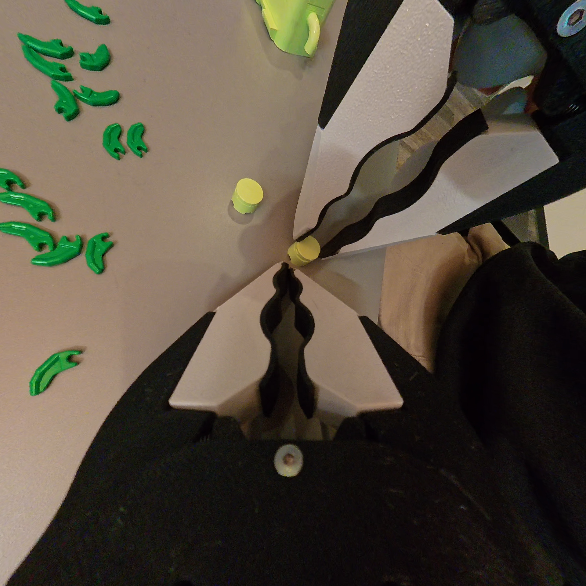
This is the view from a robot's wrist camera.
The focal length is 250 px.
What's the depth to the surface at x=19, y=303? 97mm
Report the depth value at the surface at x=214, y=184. 146mm
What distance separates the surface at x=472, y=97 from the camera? 1934mm
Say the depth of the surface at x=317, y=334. 87mm
